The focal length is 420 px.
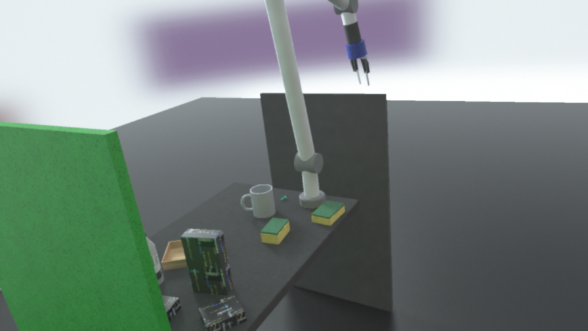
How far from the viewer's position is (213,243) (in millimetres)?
984

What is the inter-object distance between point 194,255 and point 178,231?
386 mm

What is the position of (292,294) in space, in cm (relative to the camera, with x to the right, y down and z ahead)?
(-0.8, 64.9, 210.1)

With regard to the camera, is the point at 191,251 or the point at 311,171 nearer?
the point at 191,251

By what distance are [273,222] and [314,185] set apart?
209 mm

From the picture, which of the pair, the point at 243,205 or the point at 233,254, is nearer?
the point at 233,254

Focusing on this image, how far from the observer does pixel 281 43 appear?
3.863 ft

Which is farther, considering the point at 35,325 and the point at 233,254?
the point at 233,254

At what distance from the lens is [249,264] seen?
1150 mm

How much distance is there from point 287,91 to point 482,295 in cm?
140.3

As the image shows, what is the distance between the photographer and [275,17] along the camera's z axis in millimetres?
1142

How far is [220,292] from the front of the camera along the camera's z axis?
1037 millimetres

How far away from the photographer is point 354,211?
1.42 meters

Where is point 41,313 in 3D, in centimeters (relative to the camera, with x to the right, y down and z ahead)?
(-55.9, 32.7, 92.2)

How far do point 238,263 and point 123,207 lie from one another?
60.5cm

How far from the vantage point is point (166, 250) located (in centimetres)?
121.8

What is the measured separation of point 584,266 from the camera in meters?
2.06
